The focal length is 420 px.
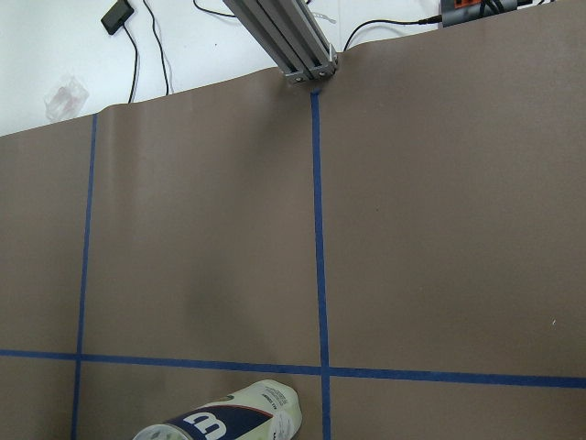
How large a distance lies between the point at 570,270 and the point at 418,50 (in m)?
0.299

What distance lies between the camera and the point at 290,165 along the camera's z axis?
1.835ft

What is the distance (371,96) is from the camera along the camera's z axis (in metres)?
0.528

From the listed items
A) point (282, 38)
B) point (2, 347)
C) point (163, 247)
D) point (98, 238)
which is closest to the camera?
point (282, 38)

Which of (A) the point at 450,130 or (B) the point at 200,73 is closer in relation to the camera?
(A) the point at 450,130

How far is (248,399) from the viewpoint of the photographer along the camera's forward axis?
426 millimetres

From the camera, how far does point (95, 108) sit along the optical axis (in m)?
0.866

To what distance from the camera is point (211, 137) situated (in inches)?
24.30

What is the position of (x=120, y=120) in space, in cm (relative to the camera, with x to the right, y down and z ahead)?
(-28.4, -16.1, 69.4)

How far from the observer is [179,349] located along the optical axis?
22.97 inches

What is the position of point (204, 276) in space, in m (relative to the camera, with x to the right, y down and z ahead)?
(-0.123, 0.080, 0.586)

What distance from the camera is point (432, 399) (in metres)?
0.450

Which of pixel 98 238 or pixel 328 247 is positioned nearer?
pixel 328 247

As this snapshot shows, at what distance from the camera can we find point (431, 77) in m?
0.502

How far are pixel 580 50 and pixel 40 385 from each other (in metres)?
0.869

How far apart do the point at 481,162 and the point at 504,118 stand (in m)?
0.054

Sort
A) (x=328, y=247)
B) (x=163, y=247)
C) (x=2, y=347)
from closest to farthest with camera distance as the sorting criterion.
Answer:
(x=328, y=247), (x=163, y=247), (x=2, y=347)

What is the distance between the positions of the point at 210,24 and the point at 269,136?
1.143 ft

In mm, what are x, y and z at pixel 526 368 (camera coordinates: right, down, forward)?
(234, 150, 421)

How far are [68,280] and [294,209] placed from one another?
409mm

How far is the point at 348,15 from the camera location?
0.675 meters

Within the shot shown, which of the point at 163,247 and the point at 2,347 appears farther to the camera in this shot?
the point at 2,347

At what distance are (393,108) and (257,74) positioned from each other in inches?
8.03
